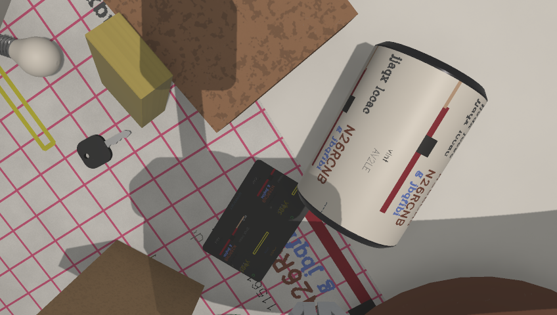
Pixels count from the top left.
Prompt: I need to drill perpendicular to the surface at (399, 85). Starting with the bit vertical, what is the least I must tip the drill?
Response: ~30 degrees

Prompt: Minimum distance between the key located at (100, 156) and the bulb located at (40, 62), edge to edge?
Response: ~4.9 cm

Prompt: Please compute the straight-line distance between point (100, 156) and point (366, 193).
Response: ~19.9 cm

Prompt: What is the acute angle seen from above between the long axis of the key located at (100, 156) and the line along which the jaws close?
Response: ~28 degrees

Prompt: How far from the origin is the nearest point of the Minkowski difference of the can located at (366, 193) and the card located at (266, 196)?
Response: ~0.7 cm

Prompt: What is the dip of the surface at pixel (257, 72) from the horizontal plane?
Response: ~0 degrees

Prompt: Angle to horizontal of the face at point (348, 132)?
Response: ~51 degrees

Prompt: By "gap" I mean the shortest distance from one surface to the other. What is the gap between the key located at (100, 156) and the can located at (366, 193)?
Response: ~13.0 cm

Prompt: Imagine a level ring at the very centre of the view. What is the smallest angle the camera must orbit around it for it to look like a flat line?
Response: ~78 degrees

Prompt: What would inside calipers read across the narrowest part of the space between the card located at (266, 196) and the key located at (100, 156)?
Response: ~8.9 cm

